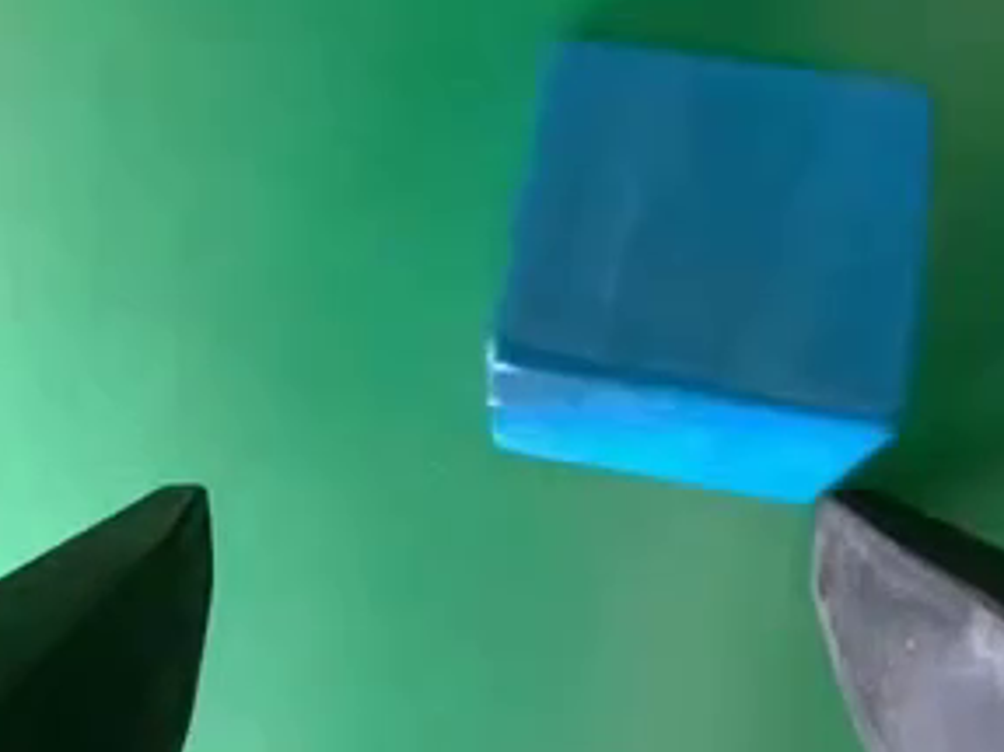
How much jaw opening does the blue cube seen at x=711, y=264 require?
A. 0.6 cm
B. 1.6 cm
C. 1.0 cm
D. 2.7 cm
-> D
